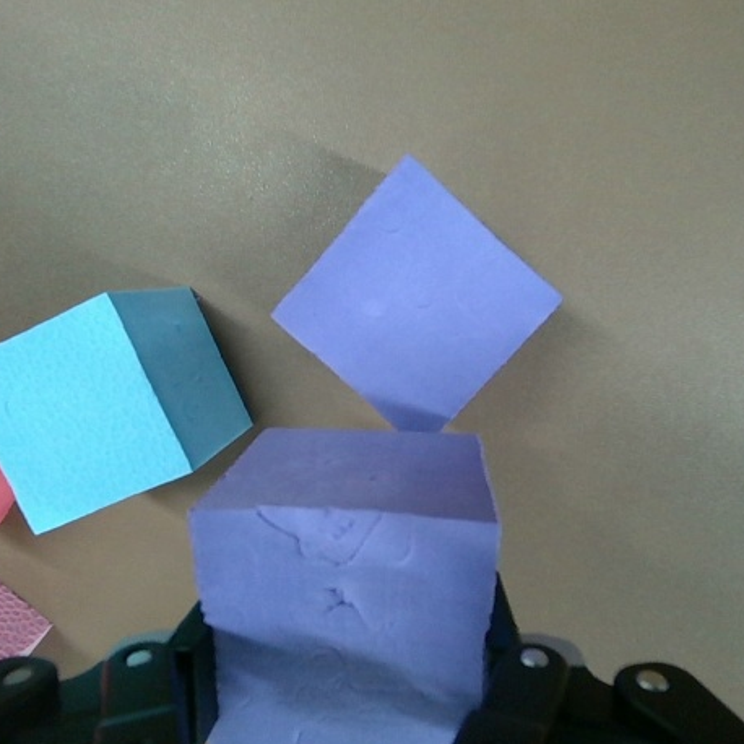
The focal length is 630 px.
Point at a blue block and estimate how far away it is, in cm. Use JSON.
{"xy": [101, 405], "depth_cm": 19.1}
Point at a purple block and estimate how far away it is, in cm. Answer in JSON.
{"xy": [418, 302], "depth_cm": 17.9}
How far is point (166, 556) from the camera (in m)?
0.264
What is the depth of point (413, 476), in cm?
13.6
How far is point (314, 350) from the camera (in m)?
0.184
